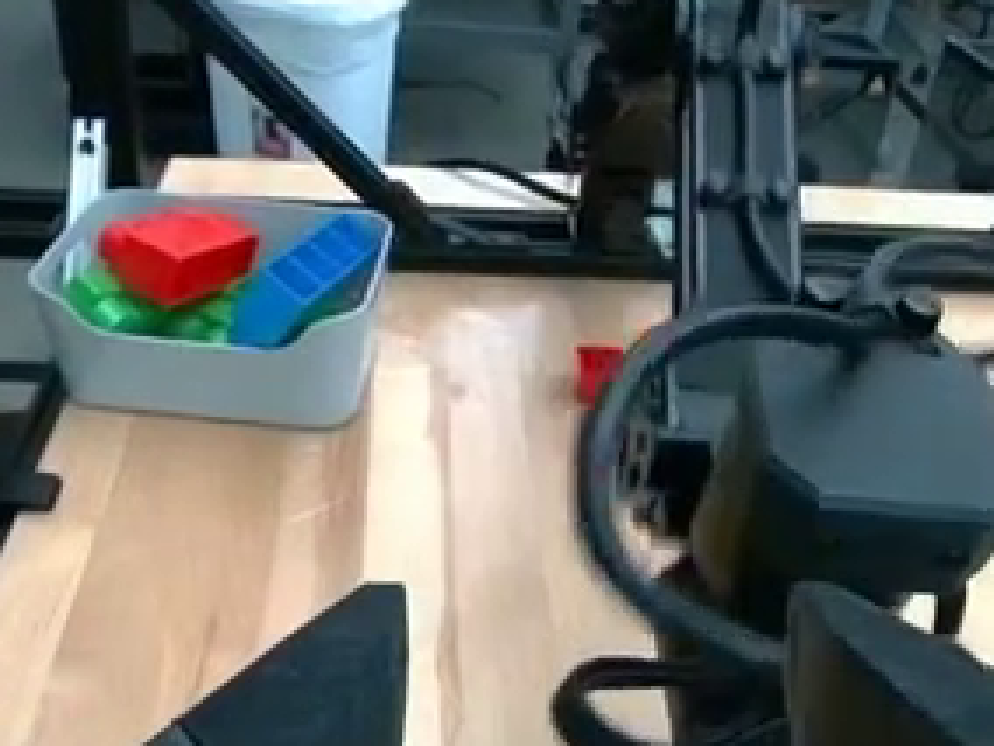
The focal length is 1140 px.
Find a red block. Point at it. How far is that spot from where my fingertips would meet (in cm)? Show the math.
Where the fingertips would meet: at (597, 621), depth ≈ 10.9 cm
Red block: at (183, 250), depth ≈ 65.7 cm
Forward = object depth − fingertip depth = 65.7 − 10.9 = 54.8 cm
Right of the fingertips ≈ -18.6 cm
Down from the fingertips ≈ -12.1 cm
Total distance = √(forward² + right² + down²) = √(54.8² + (-18.6)² + (-12.1)²) = 59.1 cm
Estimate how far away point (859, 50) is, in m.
2.431
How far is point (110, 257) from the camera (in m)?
0.662
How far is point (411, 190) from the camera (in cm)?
84.0
